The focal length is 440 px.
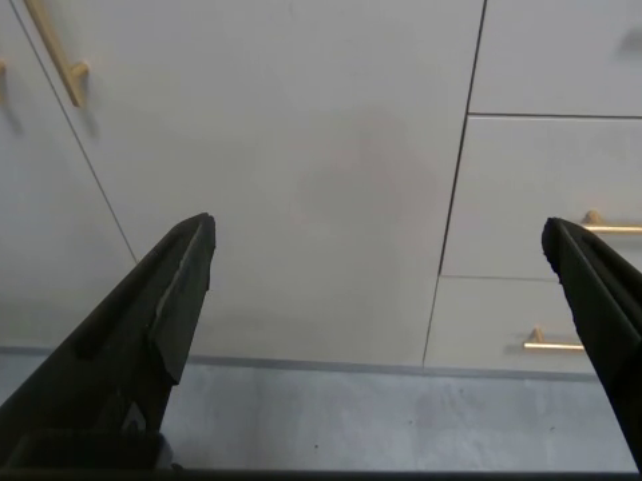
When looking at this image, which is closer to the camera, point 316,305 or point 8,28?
point 8,28

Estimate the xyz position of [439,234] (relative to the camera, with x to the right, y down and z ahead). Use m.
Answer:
(0.136, -0.007, 0.498)

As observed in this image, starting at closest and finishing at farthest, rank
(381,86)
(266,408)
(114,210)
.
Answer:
(381,86), (114,210), (266,408)

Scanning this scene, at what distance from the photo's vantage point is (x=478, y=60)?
35.5cm

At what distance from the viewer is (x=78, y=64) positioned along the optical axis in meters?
0.398

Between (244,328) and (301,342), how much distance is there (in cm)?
9.3

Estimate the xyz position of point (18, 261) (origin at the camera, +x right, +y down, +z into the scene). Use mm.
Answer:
(-410, 28, 622)

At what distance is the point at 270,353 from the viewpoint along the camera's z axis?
731 millimetres

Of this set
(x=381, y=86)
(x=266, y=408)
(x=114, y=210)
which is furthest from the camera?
(x=266, y=408)

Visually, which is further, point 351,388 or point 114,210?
point 351,388

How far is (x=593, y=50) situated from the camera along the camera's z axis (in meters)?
0.340

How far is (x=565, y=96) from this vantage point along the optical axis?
0.369 m

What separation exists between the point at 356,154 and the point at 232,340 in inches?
16.36

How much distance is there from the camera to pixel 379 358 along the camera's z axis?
709 millimetres

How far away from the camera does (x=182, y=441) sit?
0.730m

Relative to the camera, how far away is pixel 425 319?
0.621m

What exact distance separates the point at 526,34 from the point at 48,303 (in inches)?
28.68

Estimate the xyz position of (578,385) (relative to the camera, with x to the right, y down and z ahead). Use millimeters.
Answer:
(442, 250, 724)

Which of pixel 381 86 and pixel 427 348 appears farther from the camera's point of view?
pixel 427 348

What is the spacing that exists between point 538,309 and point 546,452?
264mm

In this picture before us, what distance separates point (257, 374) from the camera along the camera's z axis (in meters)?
0.796

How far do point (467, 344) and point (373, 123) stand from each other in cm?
40.5

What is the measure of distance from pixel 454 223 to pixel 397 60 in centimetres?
19.8
